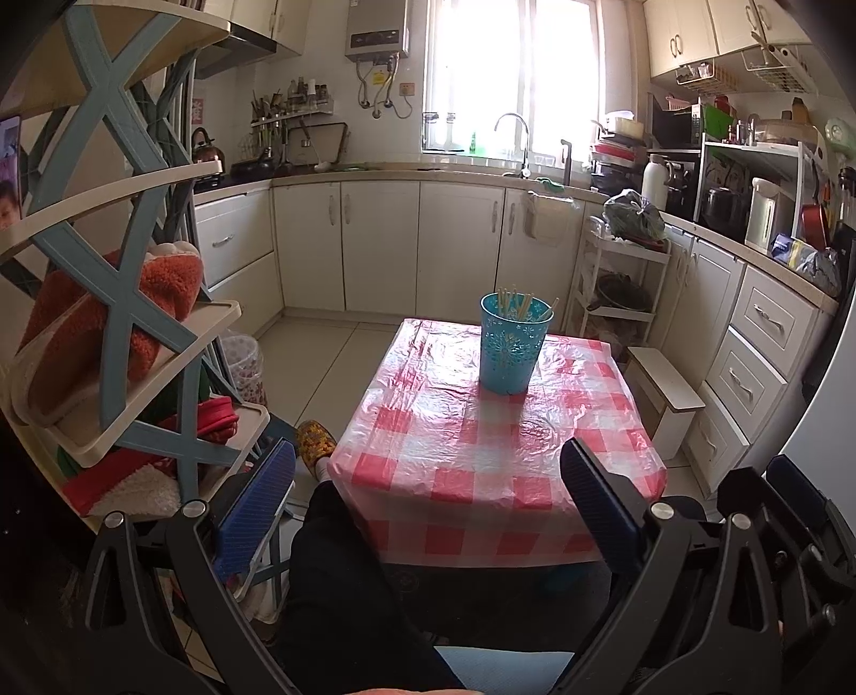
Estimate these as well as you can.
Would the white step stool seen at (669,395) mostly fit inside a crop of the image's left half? no
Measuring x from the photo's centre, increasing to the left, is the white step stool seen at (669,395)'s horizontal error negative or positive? negative
